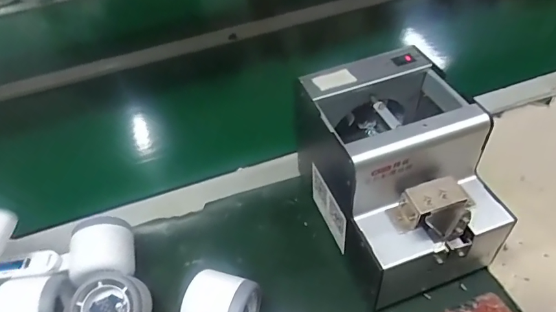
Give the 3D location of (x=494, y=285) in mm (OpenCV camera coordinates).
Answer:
(198, 119, 391)

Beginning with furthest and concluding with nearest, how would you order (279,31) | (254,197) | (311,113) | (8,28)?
(8,28) → (279,31) → (254,197) → (311,113)

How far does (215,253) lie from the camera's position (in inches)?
17.17

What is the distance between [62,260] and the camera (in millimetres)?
403

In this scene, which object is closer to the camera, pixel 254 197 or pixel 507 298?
pixel 507 298

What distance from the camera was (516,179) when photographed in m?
0.468

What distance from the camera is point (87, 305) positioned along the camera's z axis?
1.152 feet

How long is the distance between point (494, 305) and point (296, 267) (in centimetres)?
17.7

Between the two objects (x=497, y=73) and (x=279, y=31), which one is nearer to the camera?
(x=279, y=31)

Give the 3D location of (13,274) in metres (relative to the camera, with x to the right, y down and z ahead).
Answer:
(-0.243, 0.109, 0.385)

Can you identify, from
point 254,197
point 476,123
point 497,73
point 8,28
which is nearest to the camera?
point 476,123

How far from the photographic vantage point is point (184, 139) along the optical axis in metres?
1.049

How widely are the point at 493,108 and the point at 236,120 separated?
1.962 ft

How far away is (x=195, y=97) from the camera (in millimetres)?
978

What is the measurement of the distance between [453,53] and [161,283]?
3.130 feet

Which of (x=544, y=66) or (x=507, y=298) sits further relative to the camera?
(x=544, y=66)

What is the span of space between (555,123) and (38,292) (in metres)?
0.597

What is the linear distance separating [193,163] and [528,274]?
826mm

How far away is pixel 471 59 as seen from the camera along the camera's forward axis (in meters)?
1.117

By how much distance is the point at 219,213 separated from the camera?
0.464m

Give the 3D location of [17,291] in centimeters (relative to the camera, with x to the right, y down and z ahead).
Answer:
(-23.3, 12.1, 37.5)

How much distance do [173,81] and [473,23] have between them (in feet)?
2.275

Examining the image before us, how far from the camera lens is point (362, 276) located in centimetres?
40.3
